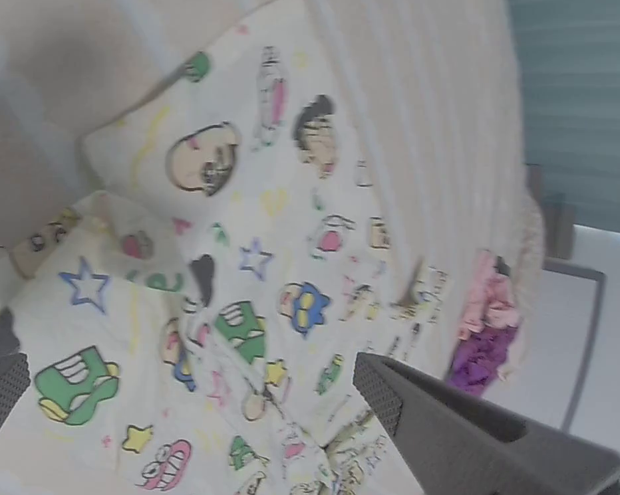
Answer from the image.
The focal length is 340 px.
How far back from the lens is point (x=373, y=90)?
[A] 3.02 m
[B] 0.67 m
[C] 1.43 m
[D] 0.32 m
D
How far back from the lens is point (x=230, y=66)?
[A] 0.18 m
[B] 0.33 m
A
How far back from the lens is point (x=390, y=306)?
[A] 0.77 m
[B] 0.43 m
B
How far back from the lens is point (x=155, y=126)?
[A] 1.21 m
[B] 0.61 m
[C] 0.15 m
[D] 0.31 m
C
How far back from the lens is point (x=50, y=249)?
[A] 0.01 m
[B] 0.06 m
[C] 0.12 m
[D] 0.03 m
C
How far back from the lens is point (x=390, y=486)?
[A] 0.83 m
[B] 0.44 m
A
